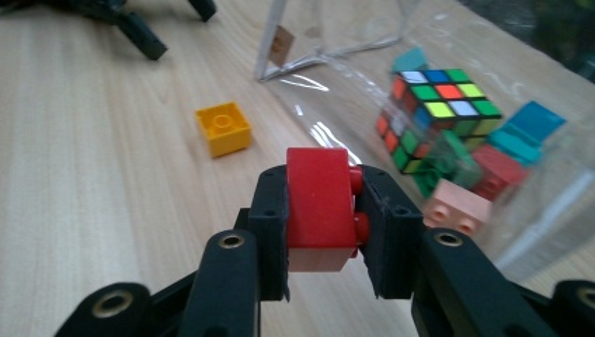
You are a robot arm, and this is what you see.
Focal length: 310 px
d(the bag located at <337, 84>, the spot at <423, 294>) - 25.7 cm
the yellow-orange brick located at <223, 127> camera depth - 21.5 cm
nearer to lens (the puzzle cube located at <438, 106> / the red brick located at <319, 201>) - the red brick
more remote of the spot at <480, 145> and the bag located at <337, 84> - the bag located at <337, 84>
the spot at <288, 145> depth estimate - 24.1 cm
estimated depth of the spot at <388, 228> - 7.2 cm
